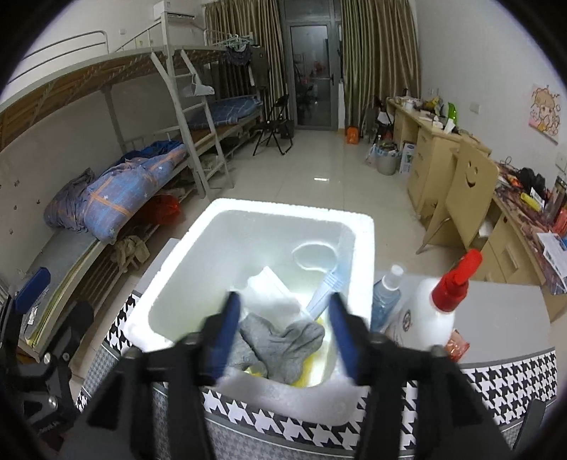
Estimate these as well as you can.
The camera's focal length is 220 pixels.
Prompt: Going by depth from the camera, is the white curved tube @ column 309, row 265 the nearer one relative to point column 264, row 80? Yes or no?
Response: Yes

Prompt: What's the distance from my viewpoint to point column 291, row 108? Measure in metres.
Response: 3.18

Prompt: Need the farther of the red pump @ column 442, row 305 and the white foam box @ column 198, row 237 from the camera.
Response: white foam box

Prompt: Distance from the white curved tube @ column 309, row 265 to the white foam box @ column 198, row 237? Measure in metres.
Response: 0.12

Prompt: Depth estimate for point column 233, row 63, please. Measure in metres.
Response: 1.88

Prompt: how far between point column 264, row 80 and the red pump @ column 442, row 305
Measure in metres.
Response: 3.53

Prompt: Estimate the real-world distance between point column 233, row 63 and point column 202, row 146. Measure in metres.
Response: 1.28

